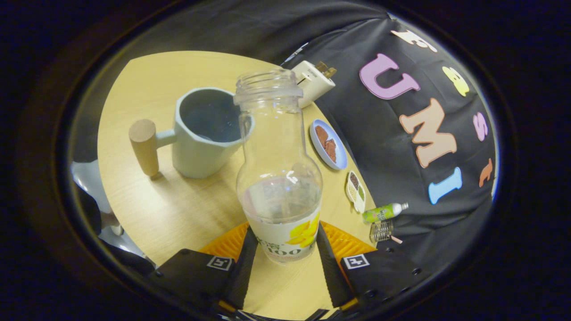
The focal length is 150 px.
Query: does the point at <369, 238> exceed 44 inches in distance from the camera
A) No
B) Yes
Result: A) No
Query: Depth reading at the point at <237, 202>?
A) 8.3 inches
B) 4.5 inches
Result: A) 8.3 inches
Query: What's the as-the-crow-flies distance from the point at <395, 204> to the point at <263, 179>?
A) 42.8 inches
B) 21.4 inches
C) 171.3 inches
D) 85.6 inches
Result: B) 21.4 inches
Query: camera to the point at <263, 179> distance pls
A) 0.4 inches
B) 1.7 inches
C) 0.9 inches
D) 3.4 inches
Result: D) 3.4 inches
